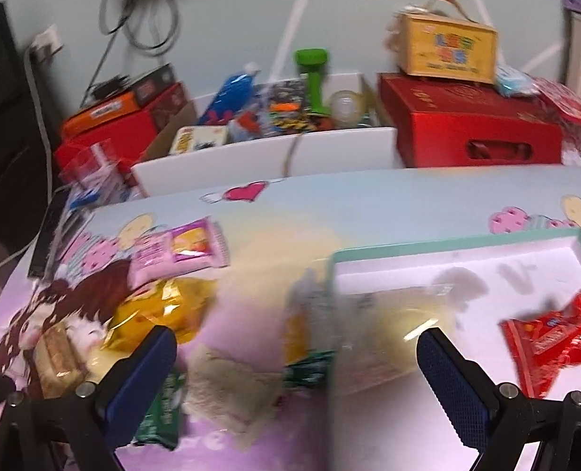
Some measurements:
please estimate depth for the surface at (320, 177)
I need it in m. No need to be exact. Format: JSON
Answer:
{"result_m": 0.37}
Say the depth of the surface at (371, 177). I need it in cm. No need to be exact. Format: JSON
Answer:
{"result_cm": 36}
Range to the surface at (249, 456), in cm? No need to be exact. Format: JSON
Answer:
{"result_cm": 16}
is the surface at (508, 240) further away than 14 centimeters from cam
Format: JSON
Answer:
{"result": true}
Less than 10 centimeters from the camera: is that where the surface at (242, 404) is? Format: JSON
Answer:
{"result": false}
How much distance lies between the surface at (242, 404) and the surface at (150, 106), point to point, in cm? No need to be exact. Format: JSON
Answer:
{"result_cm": 56}
